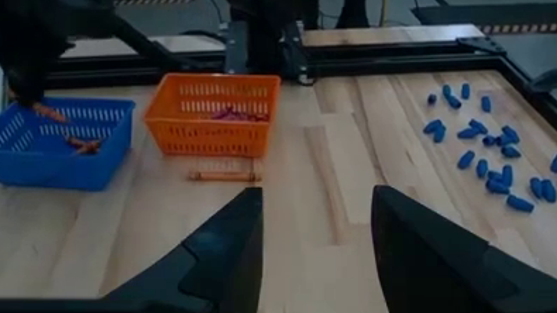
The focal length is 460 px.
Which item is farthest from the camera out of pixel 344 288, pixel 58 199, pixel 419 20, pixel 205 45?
pixel 419 20

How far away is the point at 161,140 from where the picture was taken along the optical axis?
53.8 cm

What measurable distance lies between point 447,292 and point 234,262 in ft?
0.105

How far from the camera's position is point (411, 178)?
51.6 cm

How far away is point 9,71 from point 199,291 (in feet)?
1.519

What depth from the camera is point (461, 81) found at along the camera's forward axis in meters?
0.687

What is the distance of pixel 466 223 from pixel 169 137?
0.332 metres

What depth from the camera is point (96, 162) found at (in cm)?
47.2

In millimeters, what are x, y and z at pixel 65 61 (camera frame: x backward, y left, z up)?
(-716, 340, 152)

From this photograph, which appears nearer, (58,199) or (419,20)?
(58,199)

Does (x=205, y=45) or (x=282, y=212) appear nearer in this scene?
(x=282, y=212)

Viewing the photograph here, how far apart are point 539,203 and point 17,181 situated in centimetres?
55.8

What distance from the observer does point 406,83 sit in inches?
26.94

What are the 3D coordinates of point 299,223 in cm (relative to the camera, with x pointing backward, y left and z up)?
(-46.4, -2.1, -6.6)

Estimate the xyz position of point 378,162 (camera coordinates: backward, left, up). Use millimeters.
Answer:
(-539, -116, -7)

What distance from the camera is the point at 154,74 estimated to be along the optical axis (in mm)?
683

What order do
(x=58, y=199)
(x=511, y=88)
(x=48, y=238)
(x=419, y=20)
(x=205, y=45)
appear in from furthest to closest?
(x=419, y=20) > (x=205, y=45) > (x=511, y=88) > (x=58, y=199) > (x=48, y=238)

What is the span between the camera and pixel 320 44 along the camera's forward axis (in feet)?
2.534

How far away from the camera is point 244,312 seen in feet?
0.266

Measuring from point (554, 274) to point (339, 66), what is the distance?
406 mm

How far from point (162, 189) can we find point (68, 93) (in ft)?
0.922

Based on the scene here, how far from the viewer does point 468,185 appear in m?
0.507
